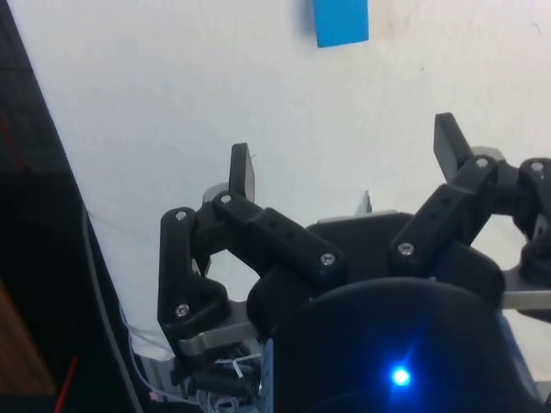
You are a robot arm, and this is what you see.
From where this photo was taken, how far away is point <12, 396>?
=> 41.3 in.
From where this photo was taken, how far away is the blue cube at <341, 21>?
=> 19.1 in.
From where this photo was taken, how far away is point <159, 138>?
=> 25.0 in.
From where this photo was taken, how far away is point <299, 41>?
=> 21.7 in.
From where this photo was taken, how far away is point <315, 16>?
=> 19.0 in.
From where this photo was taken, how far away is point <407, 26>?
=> 21.2 in.
